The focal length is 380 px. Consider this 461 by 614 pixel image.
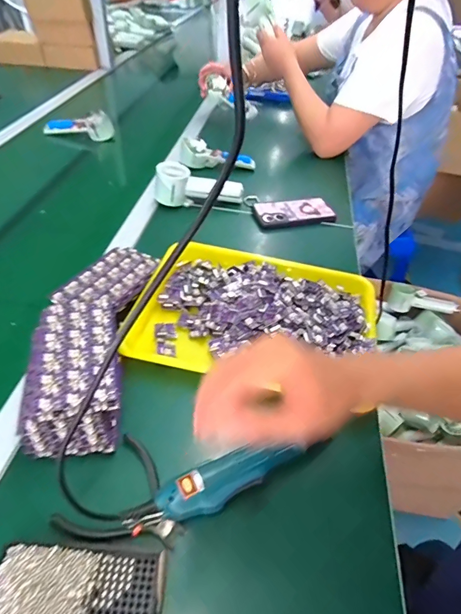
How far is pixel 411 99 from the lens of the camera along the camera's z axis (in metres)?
0.838

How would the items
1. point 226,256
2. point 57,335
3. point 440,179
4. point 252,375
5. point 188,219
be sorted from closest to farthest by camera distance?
point 252,375 → point 57,335 → point 226,256 → point 188,219 → point 440,179

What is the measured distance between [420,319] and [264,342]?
916 millimetres

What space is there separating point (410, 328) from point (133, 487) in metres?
0.888

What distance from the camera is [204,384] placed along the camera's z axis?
0.275 m

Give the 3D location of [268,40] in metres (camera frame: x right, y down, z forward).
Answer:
(0.093, -0.657, 0.936)

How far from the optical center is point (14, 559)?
12.68 inches

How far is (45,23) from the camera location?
1274 millimetres

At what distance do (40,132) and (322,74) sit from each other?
100.0cm

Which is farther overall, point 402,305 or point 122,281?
point 402,305

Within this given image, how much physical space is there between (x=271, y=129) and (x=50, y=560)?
1527mm

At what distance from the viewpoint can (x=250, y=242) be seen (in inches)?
31.47

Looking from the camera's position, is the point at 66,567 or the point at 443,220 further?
the point at 443,220

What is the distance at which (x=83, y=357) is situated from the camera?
1.370 feet

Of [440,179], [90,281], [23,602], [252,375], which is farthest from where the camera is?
[440,179]

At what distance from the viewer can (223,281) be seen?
0.581m

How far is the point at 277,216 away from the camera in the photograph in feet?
2.444

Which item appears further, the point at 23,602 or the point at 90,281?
the point at 90,281

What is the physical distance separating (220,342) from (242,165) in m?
0.529

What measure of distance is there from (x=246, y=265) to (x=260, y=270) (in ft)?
0.082

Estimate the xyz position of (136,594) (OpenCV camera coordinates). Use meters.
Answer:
(-0.078, 0.241, 0.320)

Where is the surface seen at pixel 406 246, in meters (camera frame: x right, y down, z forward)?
(0.574, -0.196, 1.243)

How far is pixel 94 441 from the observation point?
399mm
